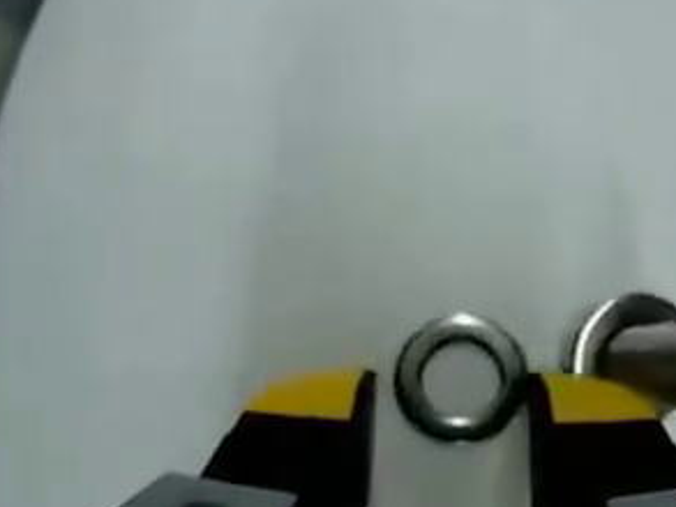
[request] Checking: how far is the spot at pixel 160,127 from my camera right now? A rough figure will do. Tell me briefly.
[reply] Around 160 millimetres.
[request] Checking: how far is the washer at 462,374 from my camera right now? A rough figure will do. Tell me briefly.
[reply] Around 125 millimetres.
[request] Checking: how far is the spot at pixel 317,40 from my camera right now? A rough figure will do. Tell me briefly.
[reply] Around 155 millimetres.
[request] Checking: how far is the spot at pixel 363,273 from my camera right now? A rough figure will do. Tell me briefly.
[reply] Around 136 millimetres.
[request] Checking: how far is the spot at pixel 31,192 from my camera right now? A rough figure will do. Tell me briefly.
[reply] Around 169 millimetres.
